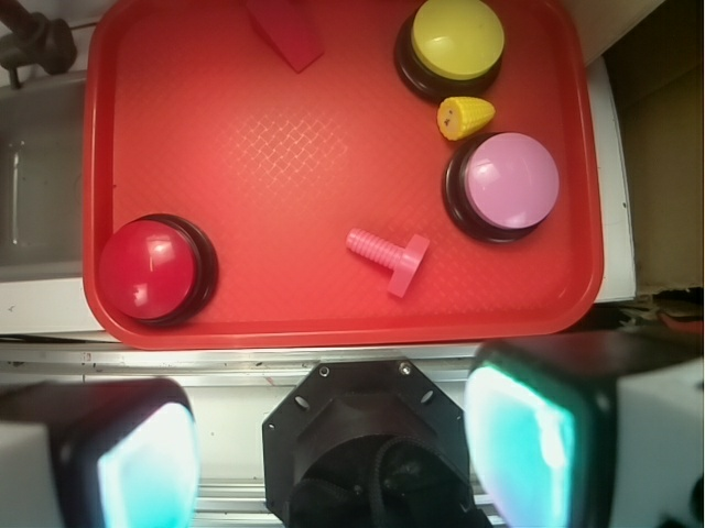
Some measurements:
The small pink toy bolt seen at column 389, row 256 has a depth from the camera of 0.269m.
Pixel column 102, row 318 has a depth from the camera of 0.272m.
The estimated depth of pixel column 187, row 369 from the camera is 0.284m.
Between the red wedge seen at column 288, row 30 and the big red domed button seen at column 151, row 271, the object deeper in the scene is the red wedge.
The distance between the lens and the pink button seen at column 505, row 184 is 0.261m.
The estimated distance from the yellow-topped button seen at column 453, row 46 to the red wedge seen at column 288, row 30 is 0.133m.
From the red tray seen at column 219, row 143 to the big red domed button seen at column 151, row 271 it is 0.117m.
